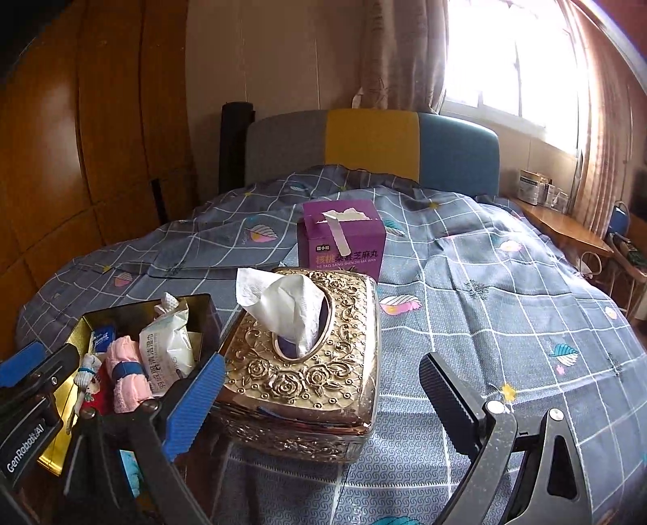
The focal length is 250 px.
- Under 10 in from the camera, the tissue box seen at (x=303, y=364)? Yes or no?
- Yes
- how far the tissue box seen at (x=303, y=364) from the spot at (x=343, y=481)
Reply in plain English.
- Somewhere around 5.0 in.
- Depth estimate for the spot at (x=343, y=481), please. Reply in plain English.
- Roughly 6.6 in.
